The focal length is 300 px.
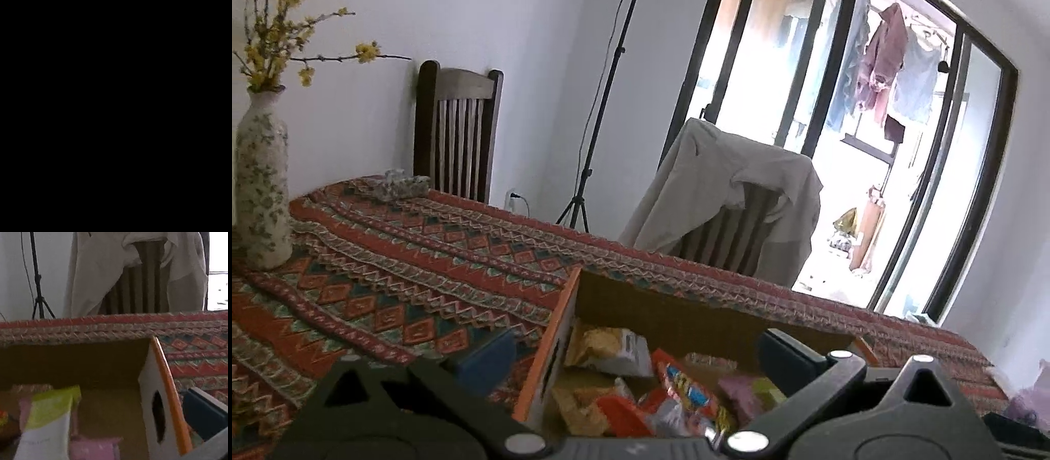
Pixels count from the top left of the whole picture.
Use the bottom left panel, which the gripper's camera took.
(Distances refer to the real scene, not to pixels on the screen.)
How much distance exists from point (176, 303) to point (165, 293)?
0.189 feet

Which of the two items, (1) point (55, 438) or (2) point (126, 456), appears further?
(2) point (126, 456)

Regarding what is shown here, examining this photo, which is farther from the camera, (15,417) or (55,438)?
(15,417)

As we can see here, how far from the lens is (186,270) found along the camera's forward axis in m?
1.066

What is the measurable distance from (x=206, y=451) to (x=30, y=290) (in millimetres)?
1913

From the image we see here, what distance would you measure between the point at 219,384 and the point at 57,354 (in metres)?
0.218

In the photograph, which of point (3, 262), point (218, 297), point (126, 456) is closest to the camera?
point (126, 456)

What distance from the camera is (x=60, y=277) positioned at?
1843mm

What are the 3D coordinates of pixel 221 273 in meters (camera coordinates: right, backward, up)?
(1.339, -3.403, 0.855)

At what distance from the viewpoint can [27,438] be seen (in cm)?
23.1

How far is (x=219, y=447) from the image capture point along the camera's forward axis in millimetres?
72

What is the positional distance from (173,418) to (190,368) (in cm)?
20.3

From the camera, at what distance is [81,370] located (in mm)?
380

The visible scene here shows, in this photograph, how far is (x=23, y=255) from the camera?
1.769m

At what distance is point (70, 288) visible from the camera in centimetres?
118.5

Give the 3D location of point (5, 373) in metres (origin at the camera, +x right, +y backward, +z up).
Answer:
(-0.147, -0.383, -0.039)

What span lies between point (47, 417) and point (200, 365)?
0.255m

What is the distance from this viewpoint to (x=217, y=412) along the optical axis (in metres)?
0.105

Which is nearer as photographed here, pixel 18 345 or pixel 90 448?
pixel 90 448

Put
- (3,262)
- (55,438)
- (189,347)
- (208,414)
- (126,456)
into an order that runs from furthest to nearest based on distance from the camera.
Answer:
(3,262)
(189,347)
(126,456)
(55,438)
(208,414)

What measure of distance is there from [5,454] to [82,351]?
15.7 cm

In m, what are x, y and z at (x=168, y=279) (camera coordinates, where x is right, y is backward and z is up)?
(0.210, -1.110, 0.253)

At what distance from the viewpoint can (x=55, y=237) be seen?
5.746 ft
